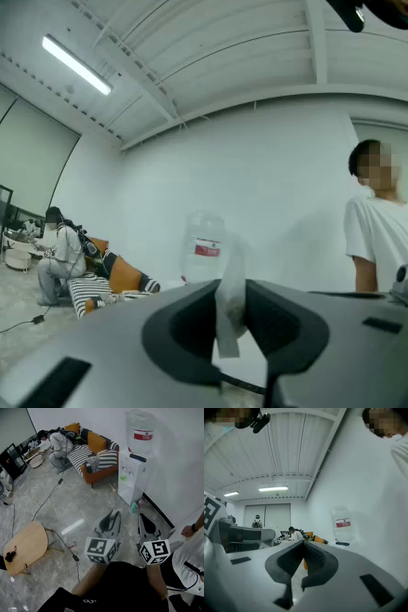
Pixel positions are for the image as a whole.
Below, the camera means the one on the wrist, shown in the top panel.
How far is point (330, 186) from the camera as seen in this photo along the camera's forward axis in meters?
0.717

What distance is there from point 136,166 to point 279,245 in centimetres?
251.7

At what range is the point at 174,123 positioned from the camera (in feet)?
6.395

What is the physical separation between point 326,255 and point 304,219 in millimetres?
270

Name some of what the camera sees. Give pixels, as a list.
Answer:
- thin white strip (228,299)

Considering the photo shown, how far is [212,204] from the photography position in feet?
4.019

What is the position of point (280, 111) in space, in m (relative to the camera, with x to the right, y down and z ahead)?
(0.740, -0.990, 1.172)

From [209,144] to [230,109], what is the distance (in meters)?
0.606

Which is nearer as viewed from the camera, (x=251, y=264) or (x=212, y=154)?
(x=251, y=264)

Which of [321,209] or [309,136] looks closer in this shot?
[321,209]

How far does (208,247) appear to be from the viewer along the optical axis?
0.820 m

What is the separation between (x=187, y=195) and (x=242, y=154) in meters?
0.669

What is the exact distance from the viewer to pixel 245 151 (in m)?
1.232

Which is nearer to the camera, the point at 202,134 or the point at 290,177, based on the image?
the point at 290,177

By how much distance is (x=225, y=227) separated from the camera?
1.073 metres

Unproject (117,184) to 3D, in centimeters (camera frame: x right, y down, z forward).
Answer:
(-170.5, -38.7, 266.3)

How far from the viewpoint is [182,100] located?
1729 mm

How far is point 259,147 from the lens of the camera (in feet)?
3.808
